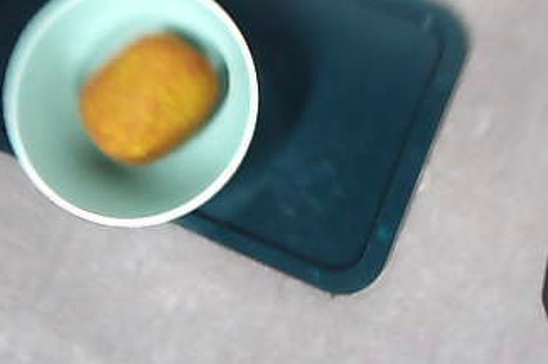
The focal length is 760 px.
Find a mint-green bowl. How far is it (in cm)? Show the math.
Pixel: (44, 137)
Opposite edges: (2, 98), (258, 98)
Size in pixels = 258 - 2 = 256 px
Physical size: about 12.2 cm
Distance from the camera = focal length * physical size / size in pixels = 760 * 12.2 / 256 = 36.2 cm
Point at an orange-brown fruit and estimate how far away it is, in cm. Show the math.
Pixel: (150, 95)
Opposite edges: (93, 142), (204, 54)
Size in pixels = sqrt((204 - 93)^2 + (142 - 54)^2) = 142 px
Physical size: about 7.0 cm
Distance from the camera = focal length * physical size / size in pixels = 760 * 7.0 / 142 = 37.5 cm
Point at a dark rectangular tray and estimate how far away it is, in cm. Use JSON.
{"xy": [368, 100], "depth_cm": 40.5}
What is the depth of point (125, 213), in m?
0.36
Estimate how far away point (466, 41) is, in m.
0.40
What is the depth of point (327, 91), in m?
0.41
